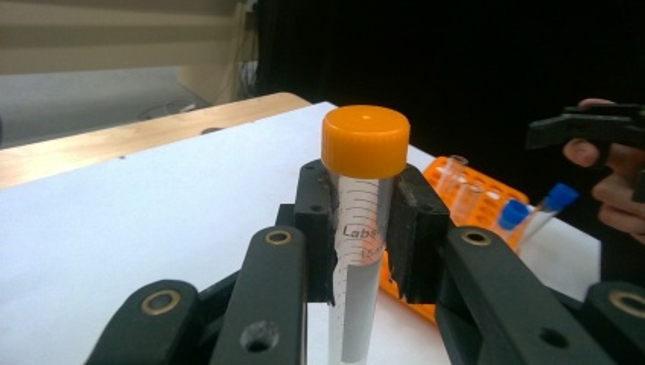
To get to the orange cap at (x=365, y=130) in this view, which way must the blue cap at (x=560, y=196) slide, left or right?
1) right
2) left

2)

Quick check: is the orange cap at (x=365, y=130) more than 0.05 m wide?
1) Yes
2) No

2)

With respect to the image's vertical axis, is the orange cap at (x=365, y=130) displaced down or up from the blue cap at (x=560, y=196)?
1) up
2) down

1)

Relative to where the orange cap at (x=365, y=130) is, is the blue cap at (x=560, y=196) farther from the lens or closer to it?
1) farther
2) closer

1)

